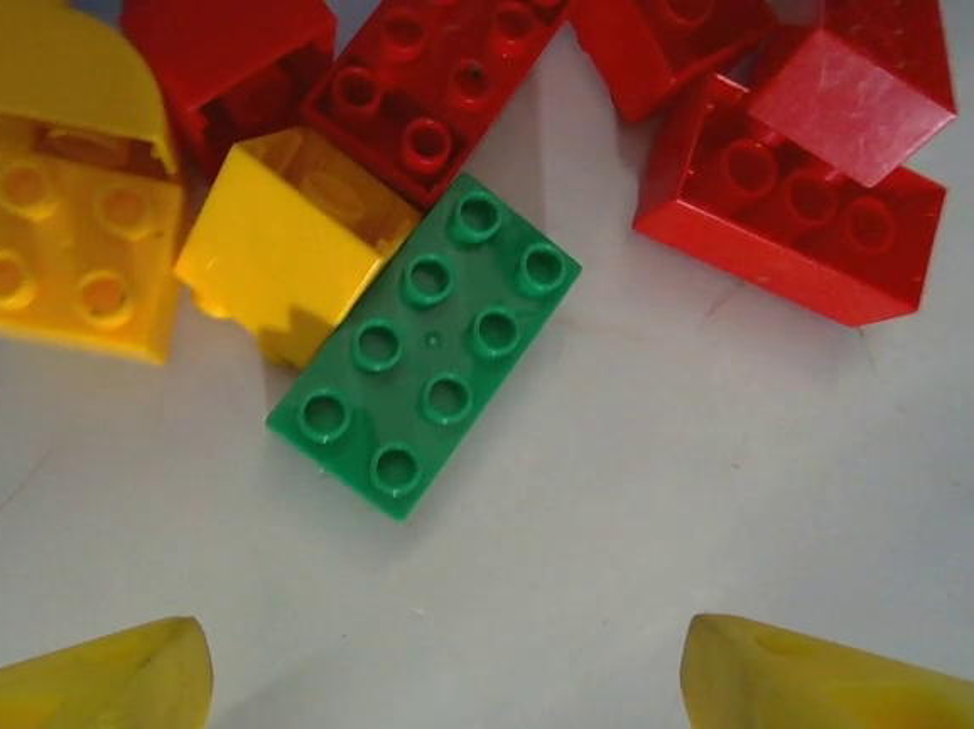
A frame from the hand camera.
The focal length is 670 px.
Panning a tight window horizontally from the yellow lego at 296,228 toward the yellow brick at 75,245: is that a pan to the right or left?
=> left
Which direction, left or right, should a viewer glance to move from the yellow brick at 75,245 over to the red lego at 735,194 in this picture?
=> right
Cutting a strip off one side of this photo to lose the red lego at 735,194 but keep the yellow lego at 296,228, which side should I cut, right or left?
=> right
